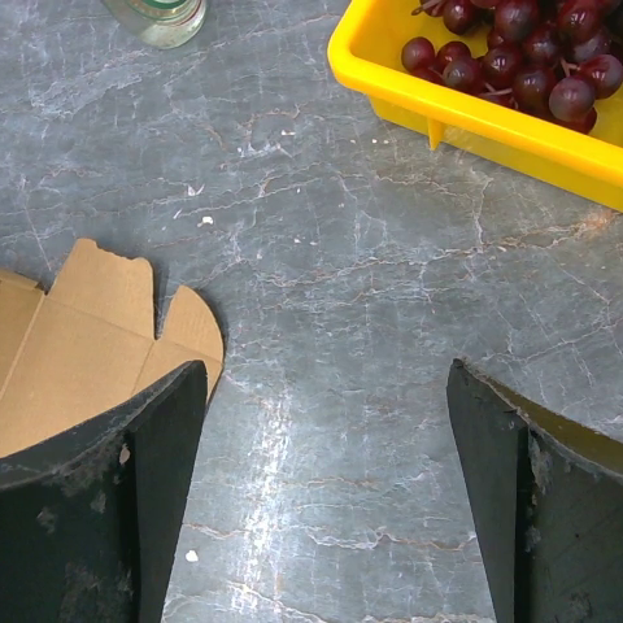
1. Suppose a robot drags the plain brown cardboard box at [21, 362] a little to the right. Relative to the image, is that away from the centre or toward the centre? Format: JSON
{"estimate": "toward the centre"}
2. Suppose a fan blew on the yellow tray at [608, 168] from the side that faces away from the centre of the picture. Which way would it get pushed, right or left? Format: JSON
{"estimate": "left"}
